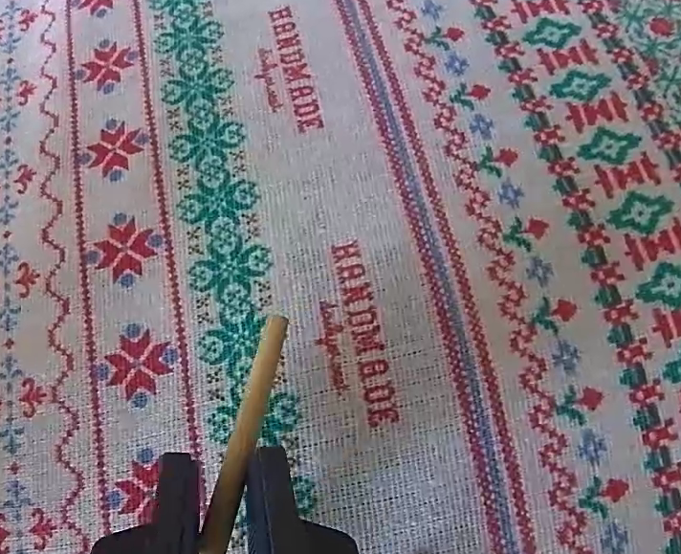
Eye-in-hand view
> In this picture, how far from the camera is the patterned tablecloth located at [412, 115] in millimeters? Number only.
165
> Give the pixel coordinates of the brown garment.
Not in this picture.
